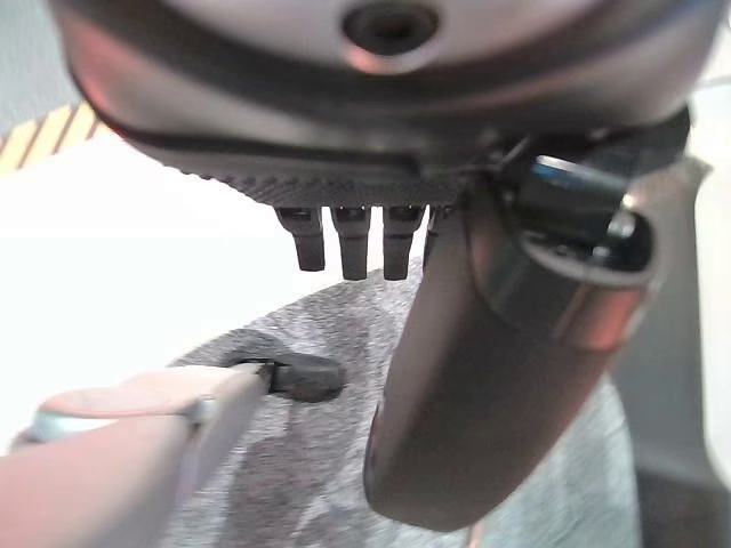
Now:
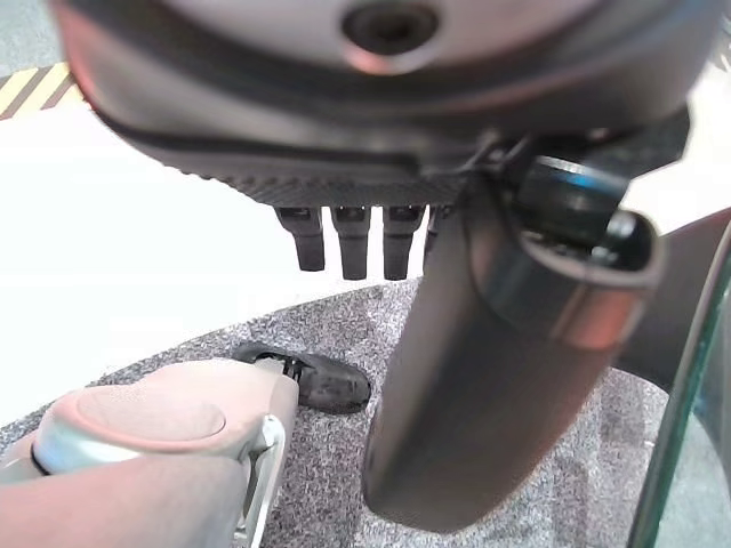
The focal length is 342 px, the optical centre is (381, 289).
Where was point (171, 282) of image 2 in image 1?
[157, 304]
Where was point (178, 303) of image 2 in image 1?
[165, 322]
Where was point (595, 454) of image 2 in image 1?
hidden
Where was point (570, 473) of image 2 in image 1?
hidden
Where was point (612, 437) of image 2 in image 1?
hidden
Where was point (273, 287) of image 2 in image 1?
[247, 297]
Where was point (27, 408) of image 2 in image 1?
hidden
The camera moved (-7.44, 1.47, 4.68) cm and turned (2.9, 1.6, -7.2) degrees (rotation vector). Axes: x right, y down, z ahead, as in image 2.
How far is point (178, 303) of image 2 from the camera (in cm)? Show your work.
Match in image 1: (165, 322)
Lens distortion: small
With the camera's turn undone = (165, 322) rotated by (-2.9, -1.6, 7.2) degrees = (147, 312)
Disparity in x = 147 − 178 = -31 px
Pixels from centre = 147 − 381 = -234 px
Depth = (focal length × move right − pixels from centre × move ahead) / disparity = (342 × (-7.44) − (-234) × 4.68) / (-31) = (-2544.48 − (-1095.12)) / (-31) = -1449.36 / (-31) = 46.8 cm
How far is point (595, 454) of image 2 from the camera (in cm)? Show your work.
Match in image 1: hidden, so can't triangulate
Depth ≈ 51.1 cm
